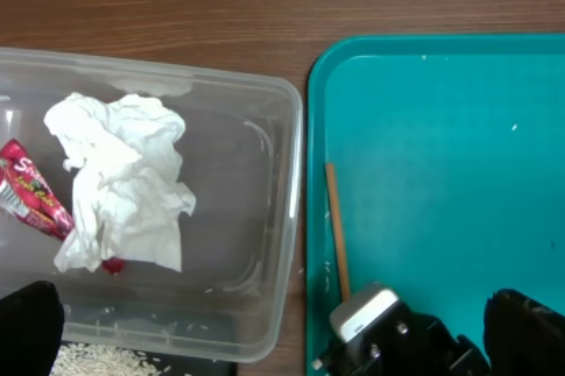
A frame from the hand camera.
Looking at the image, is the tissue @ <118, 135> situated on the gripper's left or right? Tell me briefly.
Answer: Going by the photo, left.
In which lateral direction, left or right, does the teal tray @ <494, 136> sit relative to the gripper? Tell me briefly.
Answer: Right, I think.
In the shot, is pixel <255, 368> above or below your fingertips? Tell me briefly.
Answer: Pixel <255, 368> appears below the fingertips in the shot.
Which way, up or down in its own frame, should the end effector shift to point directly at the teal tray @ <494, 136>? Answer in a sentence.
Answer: Move down.
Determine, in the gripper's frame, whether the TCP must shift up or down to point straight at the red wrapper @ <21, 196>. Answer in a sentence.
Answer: It's down.
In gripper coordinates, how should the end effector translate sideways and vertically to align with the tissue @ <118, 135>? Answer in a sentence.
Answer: You'd move 12.5 cm to the left and 7.2 cm down.
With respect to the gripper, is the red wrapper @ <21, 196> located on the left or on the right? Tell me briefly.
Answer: The red wrapper @ <21, 196>? left.
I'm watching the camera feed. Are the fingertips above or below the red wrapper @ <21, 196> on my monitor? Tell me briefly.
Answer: The fingertips appear below the red wrapper @ <21, 196> in the 2D image.
